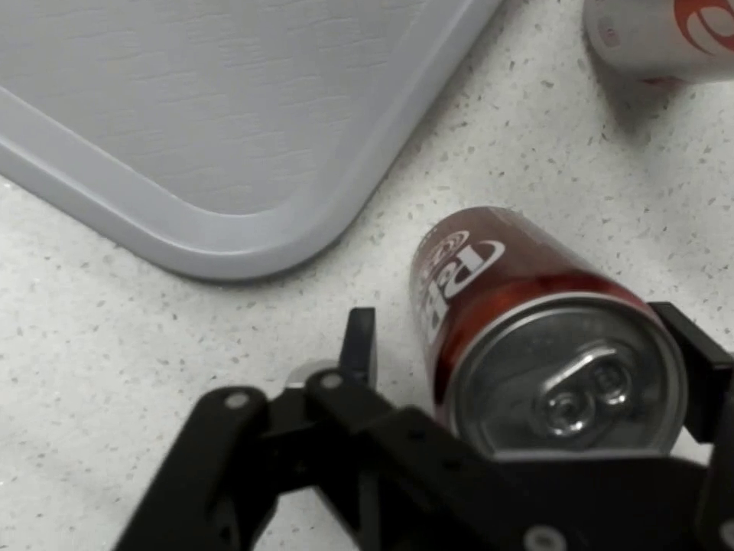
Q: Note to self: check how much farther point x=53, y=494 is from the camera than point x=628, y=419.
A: 0.116 m
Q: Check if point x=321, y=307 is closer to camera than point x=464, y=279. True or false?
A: false
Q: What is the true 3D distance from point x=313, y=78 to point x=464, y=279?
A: 0.095 m
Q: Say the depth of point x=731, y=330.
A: 0.225 m
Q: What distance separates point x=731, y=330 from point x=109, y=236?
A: 0.246 m
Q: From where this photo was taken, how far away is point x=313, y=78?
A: 0.197 m
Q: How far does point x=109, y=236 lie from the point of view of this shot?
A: 0.200 m
